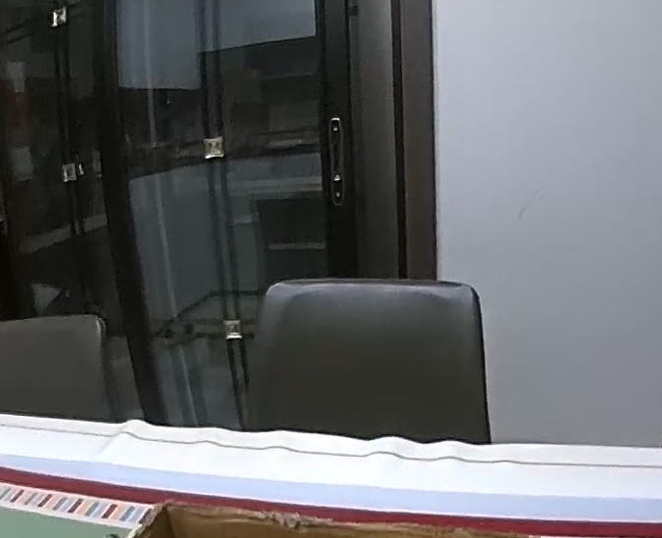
<question>At what distance from the camera does the spot at pixel (527,112) appear? (Unit: m)</question>
<answer>1.25 metres</answer>
<question>In the actual world, the spot at pixel (309,109) is how far from the spot at pixel (48,308)? (Unit: m)</question>
<answer>1.15 metres</answer>
<question>What's nearer the camera in this picture, the spot at pixel (328,67) or the spot at pixel (578,475)?</question>
<answer>the spot at pixel (578,475)</answer>
<question>Which is closer to where the photo was taken from, the spot at pixel (48,308) or the spot at pixel (309,109)?</question>
<answer>the spot at pixel (309,109)</answer>
<question>Can you tell if the spot at pixel (502,381) is more than 1 metre away from the camera? Yes or no?</question>
<answer>yes</answer>
<question>what depth is the spot at pixel (115,346) at
(Unit: m)</question>
<answer>1.87 metres</answer>
<question>How far is the spot at pixel (328,67) located from the spot at pixel (578,475)? (Unit: m)</question>
<answer>1.15 metres</answer>
